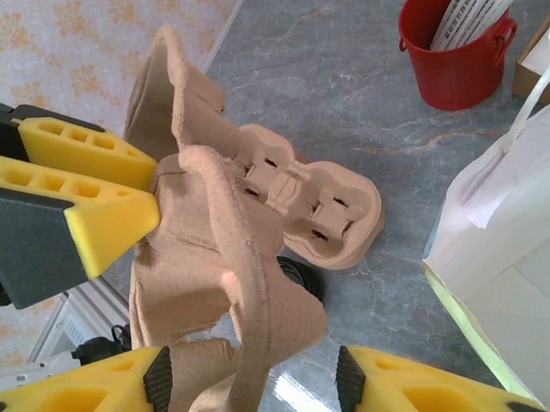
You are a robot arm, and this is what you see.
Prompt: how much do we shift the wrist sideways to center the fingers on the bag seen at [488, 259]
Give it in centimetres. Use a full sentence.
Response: The sideways correction needed to align the end effector with the bag seen at [488, 259] is 10.9 cm to the right.

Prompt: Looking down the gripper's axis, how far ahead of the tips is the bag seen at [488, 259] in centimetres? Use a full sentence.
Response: The forward distance from the fingertips along the gripper's pointing direction to the bag seen at [488, 259] is 7.6 cm.

